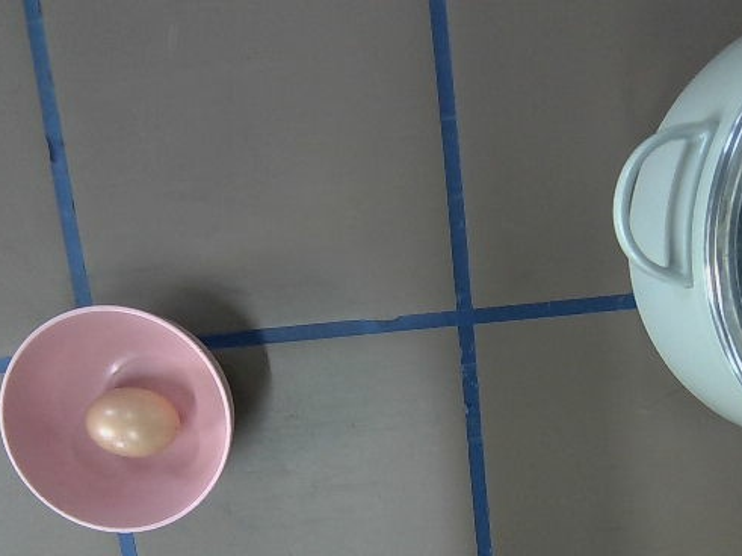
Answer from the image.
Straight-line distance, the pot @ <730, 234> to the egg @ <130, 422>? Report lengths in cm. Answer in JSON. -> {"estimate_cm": 34.6}
